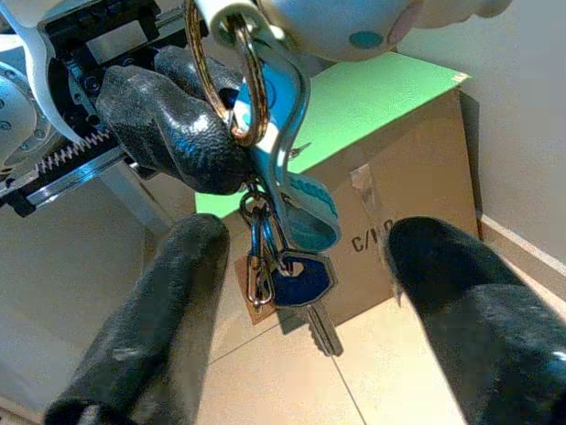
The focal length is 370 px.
How far away does the spot at (366, 313) sit from the point where this was shot?
~1008 mm.
Is the spot at (252, 335) further away from the camera than the spot at (162, 66)? Reply YES or NO.
YES.
What's the spatial distance between the spot at (131, 87) and the spot at (252, 335)?
~1157 mm.
Which one is closer up, the spot at (33, 71) or the spot at (282, 147)?
The spot at (282, 147).
